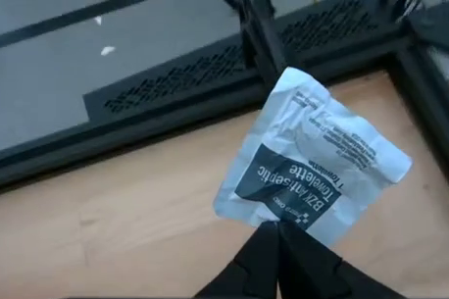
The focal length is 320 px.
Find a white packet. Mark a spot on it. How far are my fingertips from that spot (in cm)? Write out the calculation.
Where the fingertips would meet: at (273, 232), depth: about 10.9 cm
White packet: at (315, 167), depth: about 10.2 cm
Forward = object depth - fingertip depth = 10.2 - 10.9 = -0.7 cm
Right of the fingertips: about 1.3 cm
Down from the fingertips: about -2.2 cm
Straight-line distance = sqrt(forward^2 + right^2 + down^2) = sqrt((-0.7)^2 + 1.3^2 + (-2.2)^2) = 2.6 cm
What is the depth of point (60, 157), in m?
0.208
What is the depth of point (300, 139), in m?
0.099
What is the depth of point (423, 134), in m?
0.203
